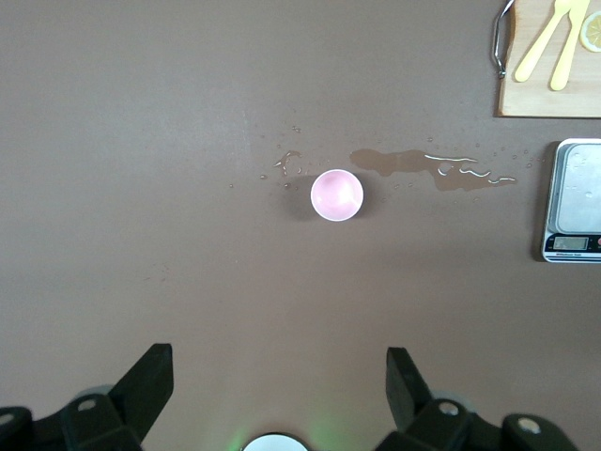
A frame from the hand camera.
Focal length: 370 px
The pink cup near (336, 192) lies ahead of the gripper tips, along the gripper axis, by 16.5 inches.
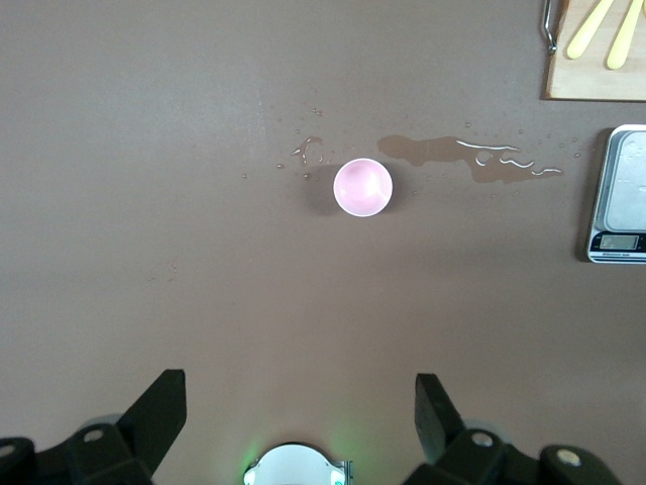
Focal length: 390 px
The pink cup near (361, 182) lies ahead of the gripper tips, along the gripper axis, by 15.7 inches.
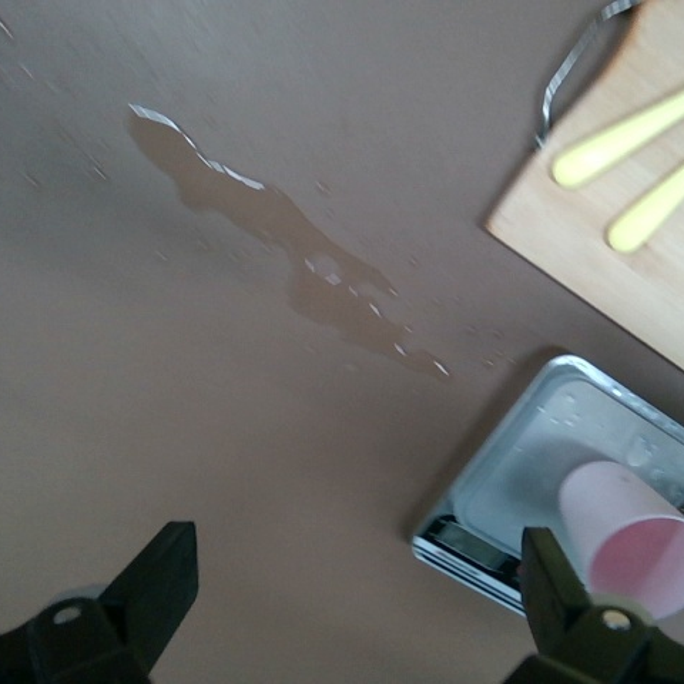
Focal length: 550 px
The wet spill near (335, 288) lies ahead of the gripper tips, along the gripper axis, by 9.4 inches.
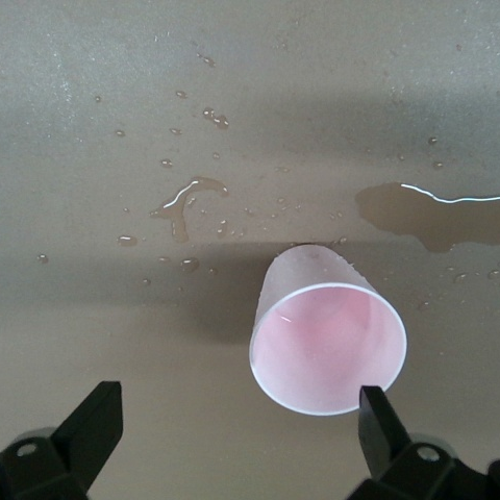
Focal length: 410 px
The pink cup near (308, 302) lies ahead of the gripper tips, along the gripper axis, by 4.6 inches.
